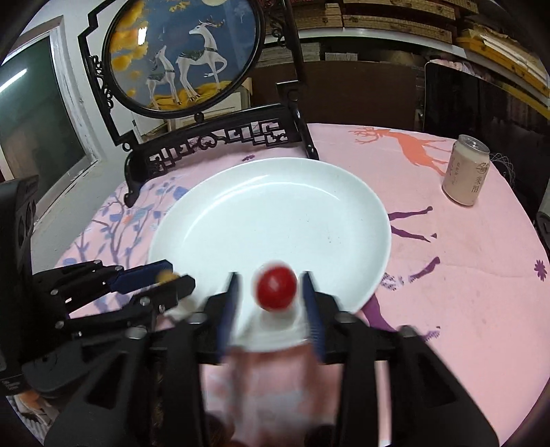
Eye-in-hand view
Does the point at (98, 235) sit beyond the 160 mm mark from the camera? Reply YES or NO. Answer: YES.
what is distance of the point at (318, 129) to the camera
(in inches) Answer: It's roughly 17.3 in from the lens.
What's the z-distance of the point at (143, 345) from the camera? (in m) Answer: 0.058 m, roughly.
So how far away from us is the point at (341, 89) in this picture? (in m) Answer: That's 0.812 m.
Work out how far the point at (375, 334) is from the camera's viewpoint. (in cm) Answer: It's roughly 6.8 cm from the lens.
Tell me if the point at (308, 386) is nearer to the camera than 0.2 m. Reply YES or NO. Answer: YES.
